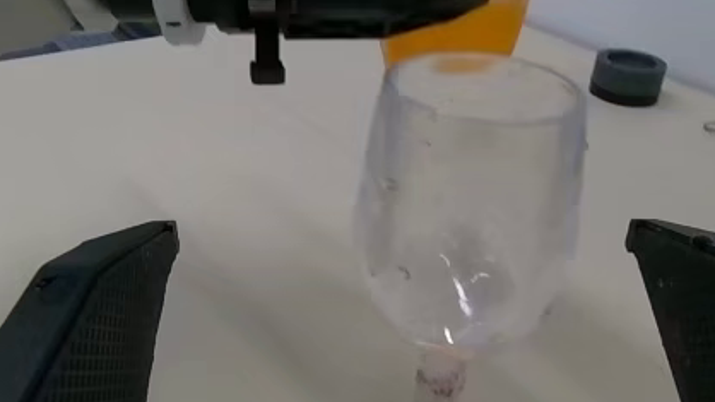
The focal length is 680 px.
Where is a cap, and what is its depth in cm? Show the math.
Location: (626, 76)
Opposite edges: (593, 69), (661, 85)
Size in the image = sqrt((661 - 593)^2 + (85 - 69)^2) = 70 px
True size ≈ 6.5 cm
Depth = focal length * true size / size in the image = 680 * 6.5 / 70 = 63.1 cm
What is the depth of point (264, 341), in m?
0.352
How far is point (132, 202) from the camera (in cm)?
45.7
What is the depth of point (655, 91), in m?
0.649
